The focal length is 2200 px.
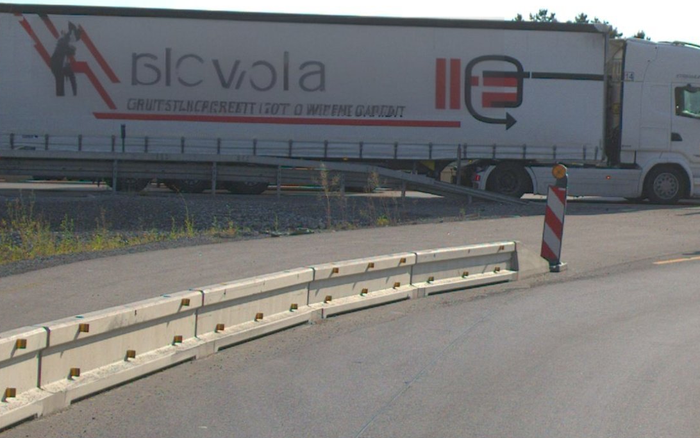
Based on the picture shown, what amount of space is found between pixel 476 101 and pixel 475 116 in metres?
0.34

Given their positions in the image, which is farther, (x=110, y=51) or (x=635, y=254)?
(x=110, y=51)

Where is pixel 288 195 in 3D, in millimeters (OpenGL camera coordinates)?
(-1287, 492, -45773)

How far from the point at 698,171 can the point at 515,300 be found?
25.8 m

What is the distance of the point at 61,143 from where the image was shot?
47457 millimetres

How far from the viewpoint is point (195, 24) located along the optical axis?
1880 inches

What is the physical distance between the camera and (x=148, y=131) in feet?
156

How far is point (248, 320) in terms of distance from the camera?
59.2ft

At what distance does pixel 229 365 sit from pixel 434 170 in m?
29.4

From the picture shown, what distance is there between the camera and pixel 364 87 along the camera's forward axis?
159 ft

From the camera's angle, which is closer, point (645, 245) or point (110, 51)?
point (645, 245)

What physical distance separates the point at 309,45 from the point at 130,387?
3408 centimetres

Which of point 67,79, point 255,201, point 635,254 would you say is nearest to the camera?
point 635,254

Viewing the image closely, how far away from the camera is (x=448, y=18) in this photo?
48860mm

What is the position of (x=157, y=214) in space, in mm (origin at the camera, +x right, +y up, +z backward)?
(-3650, 85, -41776)

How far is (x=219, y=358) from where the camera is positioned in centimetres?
1692

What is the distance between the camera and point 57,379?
13102 millimetres

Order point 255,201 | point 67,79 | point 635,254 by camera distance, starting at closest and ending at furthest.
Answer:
point 635,254 < point 255,201 < point 67,79

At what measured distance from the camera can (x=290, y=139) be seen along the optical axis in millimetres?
48237

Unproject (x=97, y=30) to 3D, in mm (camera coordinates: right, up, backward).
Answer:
(-5437, 4027, -47401)

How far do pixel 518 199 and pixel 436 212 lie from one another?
307 cm

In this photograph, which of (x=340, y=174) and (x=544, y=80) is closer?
(x=340, y=174)

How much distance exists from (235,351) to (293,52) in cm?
3106
